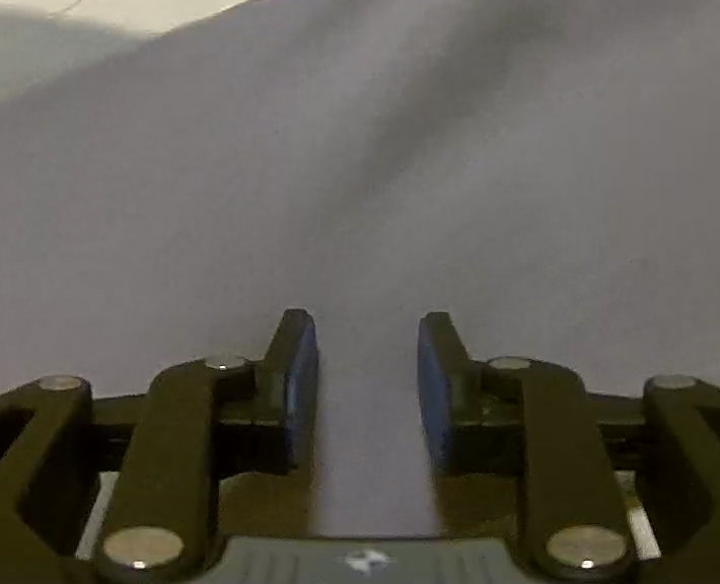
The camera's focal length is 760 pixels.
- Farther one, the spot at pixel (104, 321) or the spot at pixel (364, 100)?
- The spot at pixel (364, 100) is deeper.
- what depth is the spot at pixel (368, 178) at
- I'd say 18.6 centimeters.
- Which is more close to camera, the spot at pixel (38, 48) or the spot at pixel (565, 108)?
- It looks like the spot at pixel (565, 108) is nearer.
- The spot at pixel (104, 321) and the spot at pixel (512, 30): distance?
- Close to 14.3 centimeters.
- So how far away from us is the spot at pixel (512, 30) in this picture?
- That's 21.4 centimeters.
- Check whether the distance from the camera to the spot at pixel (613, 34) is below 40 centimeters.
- yes
